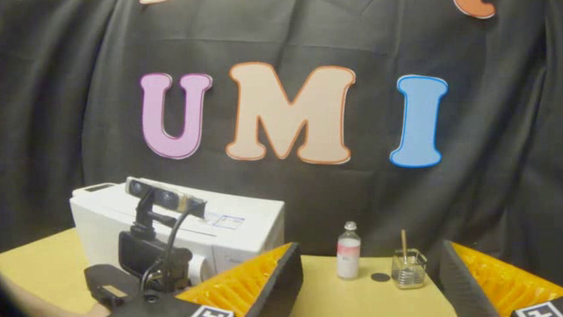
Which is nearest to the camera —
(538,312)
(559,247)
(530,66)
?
(538,312)

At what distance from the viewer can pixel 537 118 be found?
614mm

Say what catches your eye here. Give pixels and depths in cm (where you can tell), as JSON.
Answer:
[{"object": "microwave oven", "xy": [223, 227], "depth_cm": 49.5}, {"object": "small bottle", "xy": [348, 251], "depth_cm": 68.4}, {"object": "forearm", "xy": [51, 313]}, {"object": "glass jar", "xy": [408, 269]}]

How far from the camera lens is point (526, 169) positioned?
0.651 m

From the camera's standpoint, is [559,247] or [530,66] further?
[530,66]

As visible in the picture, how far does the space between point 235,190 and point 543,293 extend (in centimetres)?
83.4

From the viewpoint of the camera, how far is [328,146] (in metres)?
0.786

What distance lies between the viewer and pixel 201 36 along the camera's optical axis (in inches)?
32.32

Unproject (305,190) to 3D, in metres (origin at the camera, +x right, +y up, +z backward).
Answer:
(0.067, -0.108, -0.819)

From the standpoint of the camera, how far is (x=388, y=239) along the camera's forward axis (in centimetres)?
80.1

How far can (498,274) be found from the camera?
0.288 feet

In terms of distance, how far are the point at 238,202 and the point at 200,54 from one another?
0.532 m

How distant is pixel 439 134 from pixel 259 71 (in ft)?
1.905

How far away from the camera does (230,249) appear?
0.421 m

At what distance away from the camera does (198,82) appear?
832 millimetres

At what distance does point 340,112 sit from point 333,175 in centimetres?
20.4

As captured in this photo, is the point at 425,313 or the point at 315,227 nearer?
the point at 425,313

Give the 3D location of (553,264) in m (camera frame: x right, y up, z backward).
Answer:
(0.737, -0.406, -0.474)
